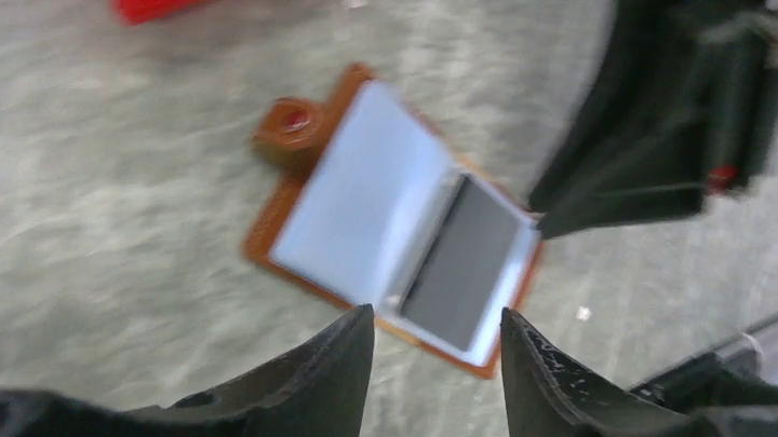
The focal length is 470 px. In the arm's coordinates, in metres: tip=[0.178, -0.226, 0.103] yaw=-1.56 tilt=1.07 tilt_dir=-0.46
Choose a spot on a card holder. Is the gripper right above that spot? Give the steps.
Card holder: at (388, 227)
Going straight down, the gripper lands at: (321, 300)
Gap right in the image ≈ 0.028 m
Gap up in the image ≈ 0.036 m
Image right, in the arm's axes = (cos(yaw), sin(yaw)) = (cos(-1.56), sin(-1.56)) = (0.011, -1.000)
Image up, in the arm's axes = (-sin(yaw), cos(yaw)) = (1.000, 0.011)
Move = gap right × image right + gap up × image up = 0.028 × (0.011, -1.000) + 0.036 × (1.000, 0.011) = (0.036, -0.028) m
New position = tip + move = (0.178, -0.226) + (0.036, -0.028) = (0.214, -0.254) m
Distance to move = √(0.036² + (-0.028)²) = 0.046 m
Lined up (within 0.02 m)? 0.046 ≥ 0.02, so no
